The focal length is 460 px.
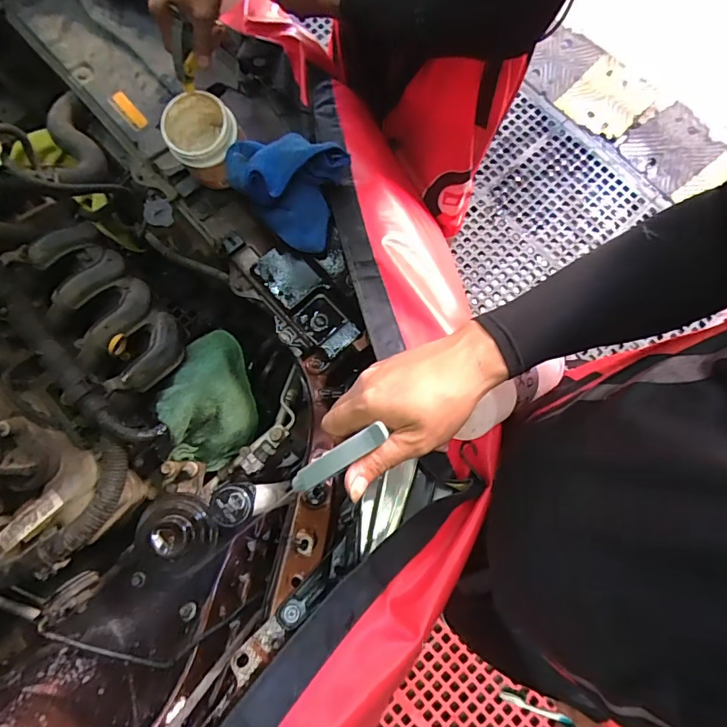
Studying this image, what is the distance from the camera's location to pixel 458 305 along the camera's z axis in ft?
2.01

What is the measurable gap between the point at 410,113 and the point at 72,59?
1.762ft

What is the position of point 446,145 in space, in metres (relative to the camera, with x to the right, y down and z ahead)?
(0.123, -0.321, 0.682)

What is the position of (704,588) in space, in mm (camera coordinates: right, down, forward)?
(167, 110, 226)

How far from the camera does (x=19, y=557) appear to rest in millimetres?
528

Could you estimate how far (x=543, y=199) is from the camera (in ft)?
4.79

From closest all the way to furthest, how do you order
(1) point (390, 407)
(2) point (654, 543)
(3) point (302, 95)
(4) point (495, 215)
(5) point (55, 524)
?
(2) point (654, 543)
(1) point (390, 407)
(5) point (55, 524)
(3) point (302, 95)
(4) point (495, 215)

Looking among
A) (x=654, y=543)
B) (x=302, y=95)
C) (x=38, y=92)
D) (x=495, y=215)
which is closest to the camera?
(x=654, y=543)

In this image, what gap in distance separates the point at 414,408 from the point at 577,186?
4.669ft

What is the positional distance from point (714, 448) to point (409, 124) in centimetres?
57.9

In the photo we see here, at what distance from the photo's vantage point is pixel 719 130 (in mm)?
1481

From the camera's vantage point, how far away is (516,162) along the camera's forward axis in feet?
4.87

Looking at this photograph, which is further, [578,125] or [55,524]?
[578,125]

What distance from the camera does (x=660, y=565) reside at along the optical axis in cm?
24.7

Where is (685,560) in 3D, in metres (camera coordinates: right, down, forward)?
(0.162, 0.099, 0.234)

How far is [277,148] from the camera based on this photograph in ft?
1.96

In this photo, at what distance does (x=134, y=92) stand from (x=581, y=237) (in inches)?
49.75

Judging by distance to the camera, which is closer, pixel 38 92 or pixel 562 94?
pixel 38 92

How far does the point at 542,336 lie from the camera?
1.220 ft

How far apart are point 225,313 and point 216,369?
47.8 centimetres

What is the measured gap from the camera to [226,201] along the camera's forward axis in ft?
2.30

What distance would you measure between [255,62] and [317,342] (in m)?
0.42

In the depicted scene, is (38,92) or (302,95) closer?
(302,95)
